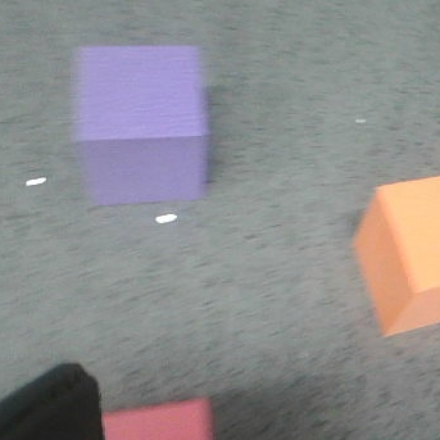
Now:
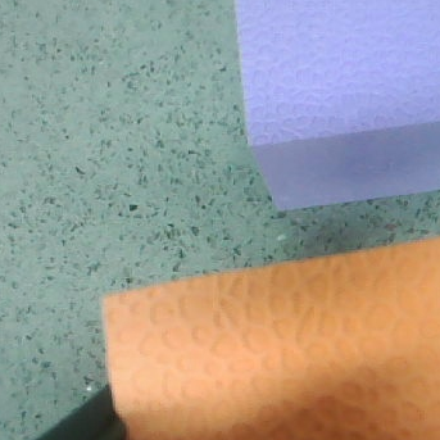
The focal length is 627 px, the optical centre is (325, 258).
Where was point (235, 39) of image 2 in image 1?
[71, 108]
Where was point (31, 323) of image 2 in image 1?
out of view
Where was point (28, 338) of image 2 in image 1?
out of view
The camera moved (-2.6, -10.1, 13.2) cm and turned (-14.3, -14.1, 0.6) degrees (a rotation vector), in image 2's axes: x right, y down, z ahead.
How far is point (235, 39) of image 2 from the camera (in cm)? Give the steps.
In image 1: (71, 108)
Lens distortion: small
Without the rotation = (71, 108) rotated by (14.3, 14.1, -0.6) degrees = (221, -53)
Disparity in y = -53 − 39 = -92 px
Pixels from centre = -53 − 258 = -311 px
Depth = (focal length × move down − pixels from centre × move ahead) / disparity = (627 × (-10.1) − (-311) × 13.2) / (-92) = (-6332.7 − (-4105.2)) / (-92) = -2227.5 / (-92) = 24.2 cm
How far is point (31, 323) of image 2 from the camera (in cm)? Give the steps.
In image 1: out of view, so can't triangulate
Depth by eye ≈ 22.1 cm
